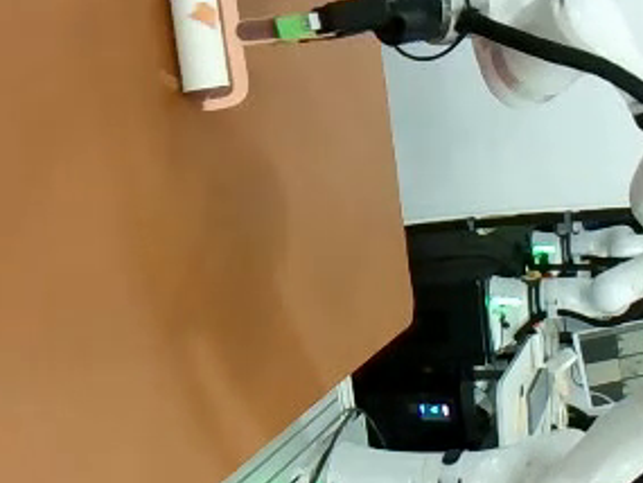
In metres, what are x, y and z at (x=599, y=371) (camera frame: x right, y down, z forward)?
(1.125, 0.520, 3.158)

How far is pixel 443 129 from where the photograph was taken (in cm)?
208.8

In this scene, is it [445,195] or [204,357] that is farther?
[445,195]

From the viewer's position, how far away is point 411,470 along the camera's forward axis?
3.726 feet

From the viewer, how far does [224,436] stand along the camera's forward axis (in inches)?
29.41

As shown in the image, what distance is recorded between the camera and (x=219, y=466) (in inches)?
29.01

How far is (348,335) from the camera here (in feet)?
3.464

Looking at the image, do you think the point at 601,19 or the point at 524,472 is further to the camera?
the point at 524,472

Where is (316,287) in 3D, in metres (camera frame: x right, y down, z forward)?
(-0.005, 0.055, 0.975)

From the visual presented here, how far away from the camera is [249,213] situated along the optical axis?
0.829 m

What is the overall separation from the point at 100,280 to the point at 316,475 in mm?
623

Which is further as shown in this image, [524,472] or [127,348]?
[524,472]

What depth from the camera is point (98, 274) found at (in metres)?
0.604

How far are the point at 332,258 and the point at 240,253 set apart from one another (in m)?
0.235

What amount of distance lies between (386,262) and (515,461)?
0.349 metres

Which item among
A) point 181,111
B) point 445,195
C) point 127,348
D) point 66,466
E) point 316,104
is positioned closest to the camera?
point 66,466

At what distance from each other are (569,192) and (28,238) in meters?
1.718

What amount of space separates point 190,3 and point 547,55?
1.126 feet

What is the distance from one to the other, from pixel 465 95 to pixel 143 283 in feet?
5.057

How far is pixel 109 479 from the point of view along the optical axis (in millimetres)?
589

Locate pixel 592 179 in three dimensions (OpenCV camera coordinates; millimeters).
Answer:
(688, -163, 2004)

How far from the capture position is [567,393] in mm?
3076

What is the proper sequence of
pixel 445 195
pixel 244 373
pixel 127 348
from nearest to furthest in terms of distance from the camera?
1. pixel 127 348
2. pixel 244 373
3. pixel 445 195
